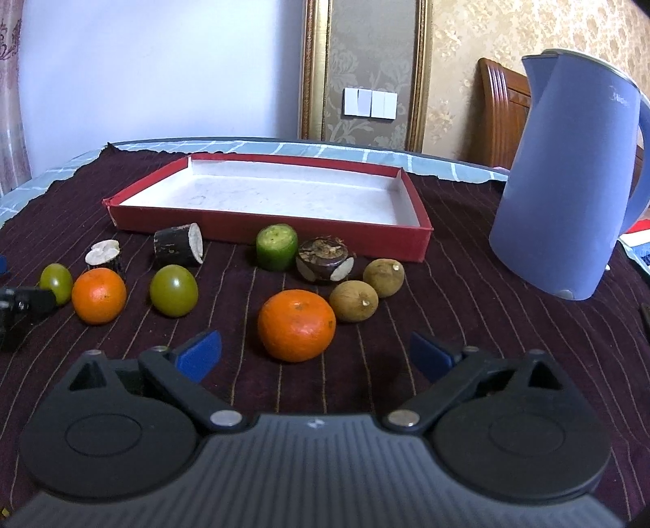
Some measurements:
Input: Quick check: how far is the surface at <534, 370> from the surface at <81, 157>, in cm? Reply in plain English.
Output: Best guess: 101.7 cm.
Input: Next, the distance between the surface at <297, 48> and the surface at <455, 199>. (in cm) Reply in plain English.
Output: About 78.6 cm, straight-line.
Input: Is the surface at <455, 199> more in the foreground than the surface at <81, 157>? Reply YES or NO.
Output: YES
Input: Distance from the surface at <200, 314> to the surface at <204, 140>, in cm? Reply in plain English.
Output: They're about 62.5 cm apart.
